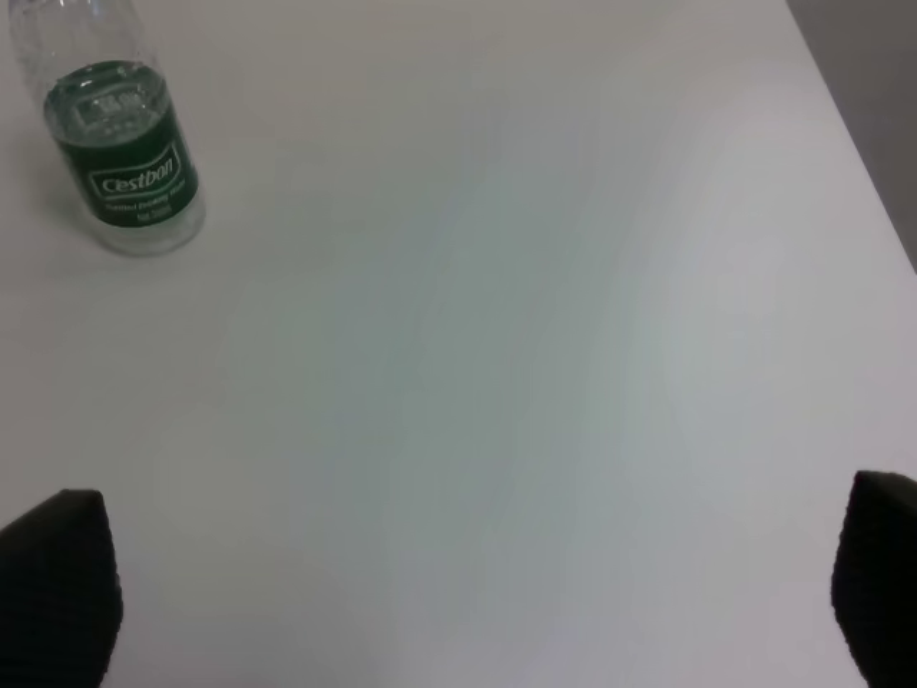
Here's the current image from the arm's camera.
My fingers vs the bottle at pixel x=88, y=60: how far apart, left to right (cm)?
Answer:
14.4 cm to the left
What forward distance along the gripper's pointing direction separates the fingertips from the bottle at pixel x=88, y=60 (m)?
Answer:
0.250 m
